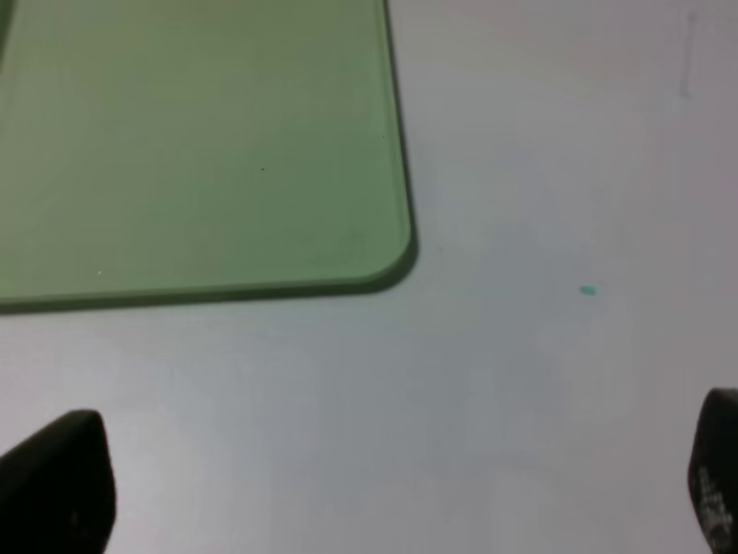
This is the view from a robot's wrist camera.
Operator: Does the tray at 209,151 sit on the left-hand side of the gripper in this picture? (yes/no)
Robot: Yes.
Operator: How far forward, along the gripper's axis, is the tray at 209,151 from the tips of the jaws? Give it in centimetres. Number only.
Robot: 33.3
